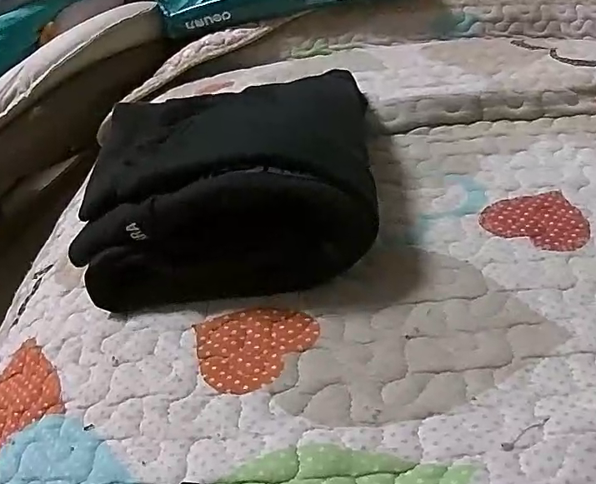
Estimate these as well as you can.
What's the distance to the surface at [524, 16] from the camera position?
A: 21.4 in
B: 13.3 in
A
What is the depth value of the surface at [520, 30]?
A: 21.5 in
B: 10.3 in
A
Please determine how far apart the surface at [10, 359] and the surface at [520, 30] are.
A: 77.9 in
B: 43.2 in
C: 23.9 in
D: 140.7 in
C
